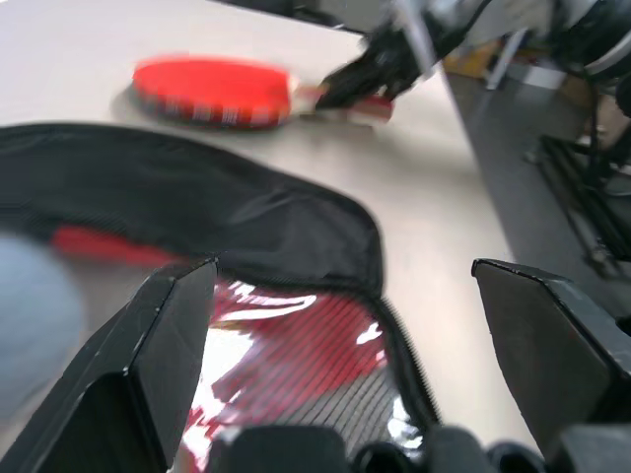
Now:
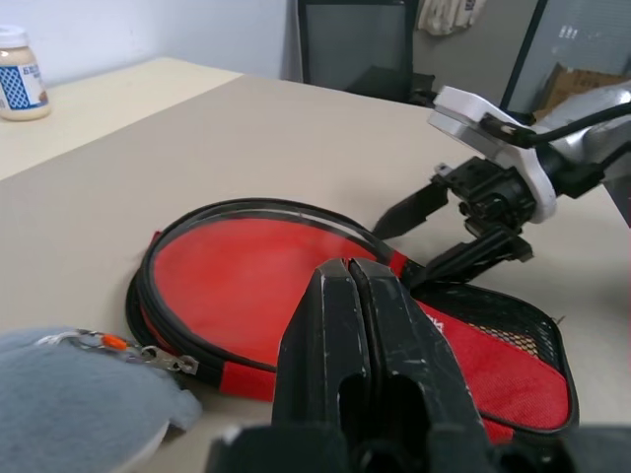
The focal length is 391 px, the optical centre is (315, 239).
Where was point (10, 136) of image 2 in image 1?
out of view
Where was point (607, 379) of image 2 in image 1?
[430, 241]
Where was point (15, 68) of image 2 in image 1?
out of view
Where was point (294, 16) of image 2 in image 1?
out of view
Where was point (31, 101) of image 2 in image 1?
out of view
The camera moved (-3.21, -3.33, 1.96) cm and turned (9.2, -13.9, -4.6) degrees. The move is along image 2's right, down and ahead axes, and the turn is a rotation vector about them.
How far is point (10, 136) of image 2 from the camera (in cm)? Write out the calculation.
Same point in image 1: out of view, so can't triangulate
Depth ≈ 44.8 cm
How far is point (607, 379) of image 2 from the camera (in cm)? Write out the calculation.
Same point in image 1: (430, 241)
Lens distortion: too large to triangulate
Depth ≈ 24.5 cm
